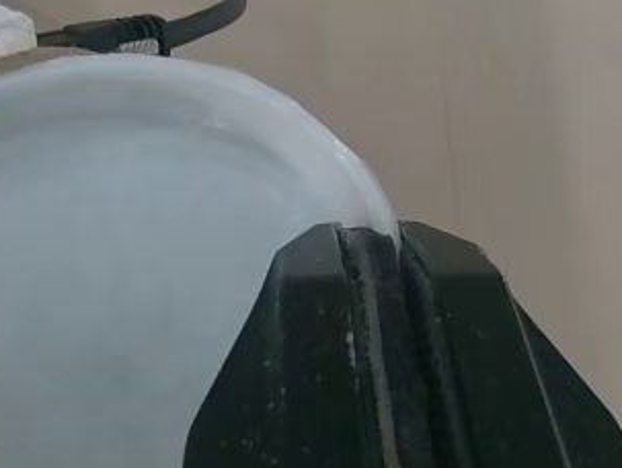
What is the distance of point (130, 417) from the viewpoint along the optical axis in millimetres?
102

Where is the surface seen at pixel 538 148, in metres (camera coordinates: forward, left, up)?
(0.356, -0.100, 0.038)

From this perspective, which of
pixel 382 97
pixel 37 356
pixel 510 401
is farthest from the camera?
pixel 382 97

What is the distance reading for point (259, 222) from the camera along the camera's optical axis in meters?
0.111

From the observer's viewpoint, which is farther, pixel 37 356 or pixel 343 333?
pixel 37 356

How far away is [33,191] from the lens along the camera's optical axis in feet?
0.350

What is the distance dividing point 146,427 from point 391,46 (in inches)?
10.08

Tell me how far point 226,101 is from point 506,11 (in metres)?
0.300

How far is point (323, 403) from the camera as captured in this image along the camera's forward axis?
63 millimetres

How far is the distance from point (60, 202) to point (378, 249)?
46 mm

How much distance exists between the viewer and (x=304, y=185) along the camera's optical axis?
110 mm

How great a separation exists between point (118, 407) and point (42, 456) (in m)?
0.010

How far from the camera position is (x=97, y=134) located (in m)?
0.109

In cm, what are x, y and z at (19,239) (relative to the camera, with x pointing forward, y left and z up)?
(10.5, 3.8, -0.1)

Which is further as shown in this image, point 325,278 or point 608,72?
point 608,72

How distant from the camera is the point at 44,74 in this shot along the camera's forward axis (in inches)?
4.09

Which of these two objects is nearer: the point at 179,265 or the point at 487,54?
the point at 179,265

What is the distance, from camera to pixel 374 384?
0.065 meters

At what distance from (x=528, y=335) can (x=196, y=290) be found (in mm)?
51

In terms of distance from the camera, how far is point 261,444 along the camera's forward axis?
0.203 ft

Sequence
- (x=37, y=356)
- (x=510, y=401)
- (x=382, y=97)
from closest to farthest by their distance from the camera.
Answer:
(x=510, y=401) → (x=37, y=356) → (x=382, y=97)

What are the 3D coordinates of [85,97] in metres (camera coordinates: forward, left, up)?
(0.106, 0.030, 0.018)
